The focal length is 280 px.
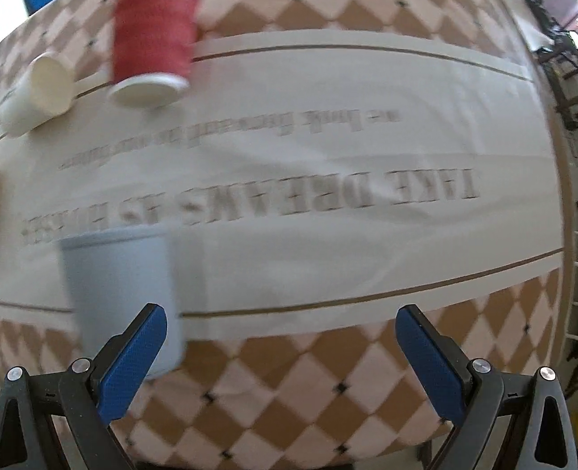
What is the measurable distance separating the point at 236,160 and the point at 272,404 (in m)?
0.218

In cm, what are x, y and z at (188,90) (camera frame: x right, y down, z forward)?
(-8.9, -12.8, 20.9)

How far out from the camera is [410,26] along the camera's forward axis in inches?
8.42

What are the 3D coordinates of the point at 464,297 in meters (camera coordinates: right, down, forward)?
(0.171, 0.061, 0.224)

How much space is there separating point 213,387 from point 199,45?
0.321 m

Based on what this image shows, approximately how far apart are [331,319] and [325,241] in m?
0.065

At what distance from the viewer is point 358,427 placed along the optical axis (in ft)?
0.734

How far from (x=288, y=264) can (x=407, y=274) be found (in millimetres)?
103

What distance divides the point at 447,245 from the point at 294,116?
6.92 inches

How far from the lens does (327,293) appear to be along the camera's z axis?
8.60 inches

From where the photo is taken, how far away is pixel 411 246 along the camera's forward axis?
0.220 m

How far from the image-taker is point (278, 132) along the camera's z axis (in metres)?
0.213

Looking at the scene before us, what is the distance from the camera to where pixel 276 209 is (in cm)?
21.5

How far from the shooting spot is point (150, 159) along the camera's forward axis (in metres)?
0.210

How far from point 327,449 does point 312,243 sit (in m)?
0.220

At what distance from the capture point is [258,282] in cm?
21.6

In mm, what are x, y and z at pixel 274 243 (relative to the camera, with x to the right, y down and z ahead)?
(-11, 6, 216)

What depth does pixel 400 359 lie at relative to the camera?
0.223 meters
